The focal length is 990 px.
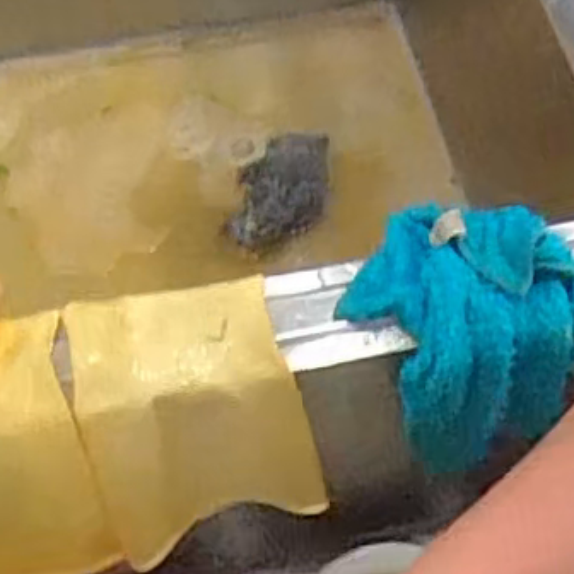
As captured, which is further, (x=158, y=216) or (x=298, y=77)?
(x=298, y=77)

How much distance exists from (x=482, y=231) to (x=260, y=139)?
1.518 feet

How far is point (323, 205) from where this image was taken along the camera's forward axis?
0.894 m

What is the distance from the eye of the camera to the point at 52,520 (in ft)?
1.722

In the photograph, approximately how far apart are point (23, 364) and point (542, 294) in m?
0.270

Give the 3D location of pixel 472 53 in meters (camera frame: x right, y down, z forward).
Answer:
(0.180, -0.227, 0.956)

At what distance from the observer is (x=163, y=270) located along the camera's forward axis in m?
0.883

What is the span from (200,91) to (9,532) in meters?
0.580

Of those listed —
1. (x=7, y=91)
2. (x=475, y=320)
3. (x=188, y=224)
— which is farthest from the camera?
(x=7, y=91)

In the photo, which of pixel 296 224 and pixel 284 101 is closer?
pixel 296 224

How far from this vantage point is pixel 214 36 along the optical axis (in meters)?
1.032

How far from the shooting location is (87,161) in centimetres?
97.3

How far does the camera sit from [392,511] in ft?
2.376

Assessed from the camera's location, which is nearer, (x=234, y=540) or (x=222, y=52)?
(x=234, y=540)

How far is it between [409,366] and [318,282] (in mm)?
71

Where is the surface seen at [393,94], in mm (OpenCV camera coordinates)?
(109, -196, 1008)

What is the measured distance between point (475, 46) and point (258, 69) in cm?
21.9

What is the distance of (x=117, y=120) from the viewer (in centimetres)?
98.6

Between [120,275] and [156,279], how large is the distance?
0.032 meters

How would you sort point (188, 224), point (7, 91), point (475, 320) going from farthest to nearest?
1. point (7, 91)
2. point (188, 224)
3. point (475, 320)

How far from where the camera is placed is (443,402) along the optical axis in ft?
1.741

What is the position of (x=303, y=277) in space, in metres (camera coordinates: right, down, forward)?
(0.009, -0.005, 0.543)

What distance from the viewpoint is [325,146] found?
36.87 inches
